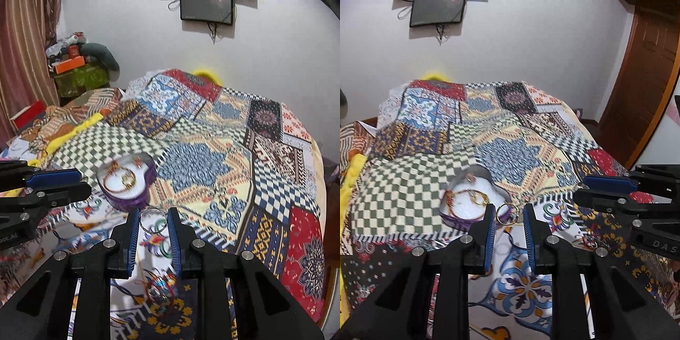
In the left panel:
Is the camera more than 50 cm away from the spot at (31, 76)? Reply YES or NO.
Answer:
YES
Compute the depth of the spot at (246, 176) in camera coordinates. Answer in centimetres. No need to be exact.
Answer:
25 cm
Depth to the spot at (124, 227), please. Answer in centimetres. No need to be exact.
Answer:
9 cm
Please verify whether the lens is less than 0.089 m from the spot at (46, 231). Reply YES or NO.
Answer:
NO
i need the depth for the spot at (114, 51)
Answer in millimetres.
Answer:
1255 mm
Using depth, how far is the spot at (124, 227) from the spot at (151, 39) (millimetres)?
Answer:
1550 mm
